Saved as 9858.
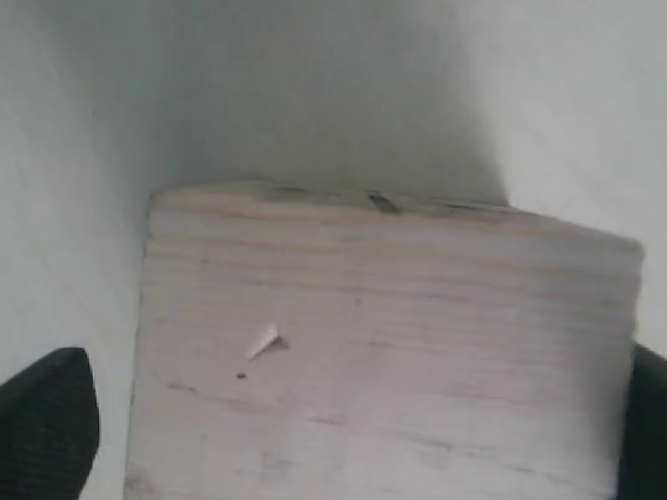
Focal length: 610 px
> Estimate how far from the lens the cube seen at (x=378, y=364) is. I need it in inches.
Approximately 3.7 inches.
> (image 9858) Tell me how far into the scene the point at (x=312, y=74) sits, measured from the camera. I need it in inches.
7.0 inches, roughly.
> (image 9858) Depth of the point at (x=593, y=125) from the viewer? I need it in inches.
Depth: 6.9 inches.
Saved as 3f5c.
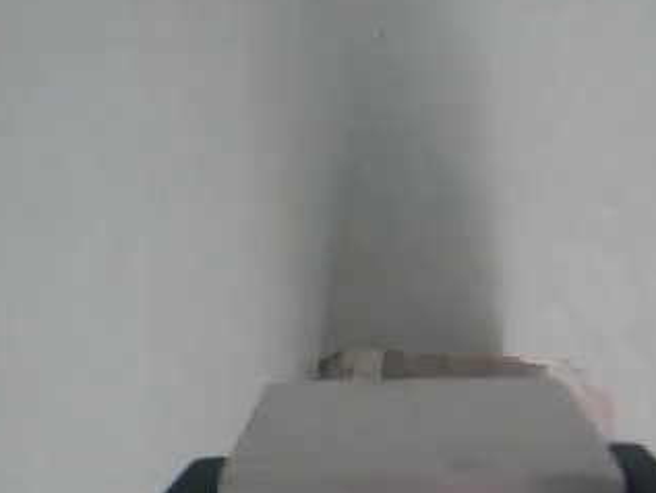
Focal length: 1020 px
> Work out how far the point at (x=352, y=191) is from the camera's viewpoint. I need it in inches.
Approximately 17.1 inches.
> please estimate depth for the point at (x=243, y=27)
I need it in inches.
Its depth is about 17.5 inches.
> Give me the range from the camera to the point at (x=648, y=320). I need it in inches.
The camera is 17.2 inches from the point at (x=648, y=320).
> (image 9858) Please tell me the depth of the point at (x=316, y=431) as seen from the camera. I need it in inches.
It's roughly 3.8 inches from the lens.
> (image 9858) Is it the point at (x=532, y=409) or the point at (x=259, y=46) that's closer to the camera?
The point at (x=532, y=409) is closer.
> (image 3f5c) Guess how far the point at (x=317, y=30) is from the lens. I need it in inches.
Maybe 17.7 inches.
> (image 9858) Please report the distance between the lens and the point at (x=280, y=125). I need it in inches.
Roughly 7.0 inches.
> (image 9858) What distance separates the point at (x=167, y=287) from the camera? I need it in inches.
3.7 inches.
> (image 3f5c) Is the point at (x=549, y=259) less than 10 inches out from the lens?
no
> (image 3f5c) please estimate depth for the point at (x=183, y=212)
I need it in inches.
That's 16.8 inches.
